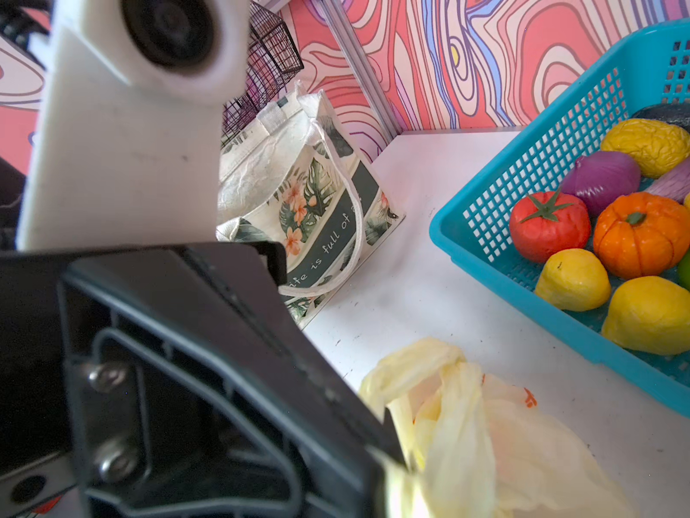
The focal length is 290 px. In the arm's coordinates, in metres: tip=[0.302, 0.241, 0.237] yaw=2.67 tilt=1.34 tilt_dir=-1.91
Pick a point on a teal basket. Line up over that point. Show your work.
Teal basket: at (559, 134)
Where the gripper would land: (371, 423)
Offset right in the picture ≈ 0.183 m
Offset up in the picture ≈ 0.315 m
Picture right, in the arm's axes = (cos(yaw), sin(yaw)) = (cos(2.67), sin(2.67)) = (-0.891, 0.454)
Picture up, in the arm's axes = (-sin(yaw), cos(yaw)) = (-0.454, -0.891)
Move = offset right · picture right + offset up · picture up = 0.183 · (-0.891, 0.454) + 0.315 · (-0.454, -0.891) = (-0.306, -0.198) m
New position = tip + move = (0.302, 0.241) + (-0.306, -0.198) = (-0.004, 0.043) m
Distance to move = √((-0.306)² + (-0.198)²) = 0.364 m
Lined up to begin with (within 0.02 m)? 0.364 ≥ 0.02, so no
